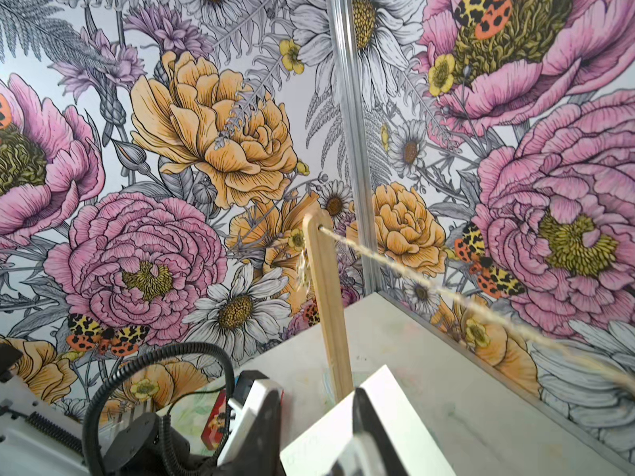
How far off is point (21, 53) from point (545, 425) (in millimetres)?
1049

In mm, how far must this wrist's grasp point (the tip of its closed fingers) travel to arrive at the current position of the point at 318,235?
176

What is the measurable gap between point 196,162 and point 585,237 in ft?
2.254

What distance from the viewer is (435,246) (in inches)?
25.16

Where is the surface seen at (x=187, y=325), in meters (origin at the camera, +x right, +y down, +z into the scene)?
(-0.325, 0.207, 0.656)

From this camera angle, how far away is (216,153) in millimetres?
587

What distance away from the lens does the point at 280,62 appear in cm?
60.3

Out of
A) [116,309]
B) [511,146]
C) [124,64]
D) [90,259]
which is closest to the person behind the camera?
[511,146]

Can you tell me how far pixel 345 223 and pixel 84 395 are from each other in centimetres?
74.8

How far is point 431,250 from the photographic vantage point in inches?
25.73

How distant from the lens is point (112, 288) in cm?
56.0

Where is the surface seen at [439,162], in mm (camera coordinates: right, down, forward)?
(250, -142, 553)

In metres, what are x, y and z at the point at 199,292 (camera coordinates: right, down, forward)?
(-0.292, 0.126, 0.647)

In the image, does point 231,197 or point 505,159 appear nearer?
point 505,159

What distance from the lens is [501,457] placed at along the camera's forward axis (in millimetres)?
435

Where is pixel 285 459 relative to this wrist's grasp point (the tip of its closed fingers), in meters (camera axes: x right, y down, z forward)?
(-0.028, 0.130, 0.136)

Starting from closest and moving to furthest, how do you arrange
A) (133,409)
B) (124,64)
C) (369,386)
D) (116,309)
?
(369,386) < (124,64) < (116,309) < (133,409)

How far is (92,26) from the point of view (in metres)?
0.454

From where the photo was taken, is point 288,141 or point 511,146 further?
point 288,141

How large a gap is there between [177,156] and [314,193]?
33.3 centimetres

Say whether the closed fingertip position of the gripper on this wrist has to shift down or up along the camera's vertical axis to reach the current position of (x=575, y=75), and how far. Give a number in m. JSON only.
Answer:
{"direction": "up", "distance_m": 0.244}

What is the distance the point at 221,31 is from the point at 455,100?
46.4cm

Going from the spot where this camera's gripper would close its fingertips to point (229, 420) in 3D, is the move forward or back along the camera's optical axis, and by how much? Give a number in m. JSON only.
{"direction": "forward", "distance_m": 0.202}

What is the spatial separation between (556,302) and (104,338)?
2.910 ft

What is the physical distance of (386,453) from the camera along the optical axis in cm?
6.3

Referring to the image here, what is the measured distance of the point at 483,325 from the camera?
58.7cm

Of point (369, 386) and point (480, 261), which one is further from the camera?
point (480, 261)
